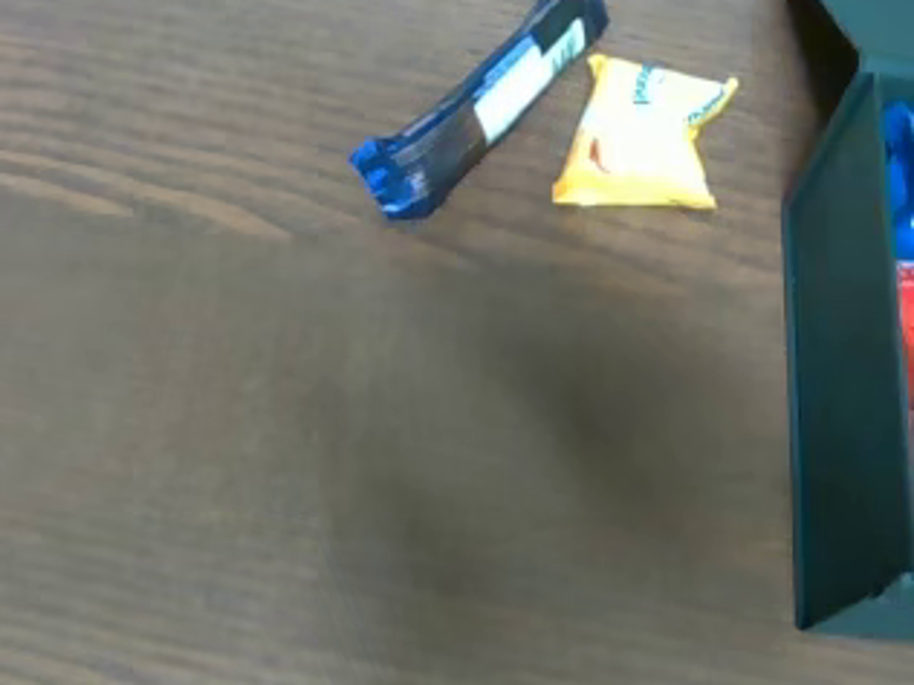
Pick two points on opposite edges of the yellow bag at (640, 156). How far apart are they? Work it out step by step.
Real size ≈ 5.6 cm
Opposite edges: (632, 205), (657, 68)
Size in the image = √((657 - 632)² + (205 - 68)²) = 139 px
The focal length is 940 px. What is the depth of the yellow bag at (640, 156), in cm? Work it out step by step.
Depth = focal length · real size / size in the image = 940 · 5.6 / 139 = 37.9 cm
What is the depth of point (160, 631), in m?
0.31
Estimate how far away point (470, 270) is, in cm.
36.9
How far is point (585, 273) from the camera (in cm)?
37.3
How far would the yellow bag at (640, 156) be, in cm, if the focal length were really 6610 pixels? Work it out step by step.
Depth = focal length · real size / size in the image = 6610 · 5.6 / 139 = 266.3 cm
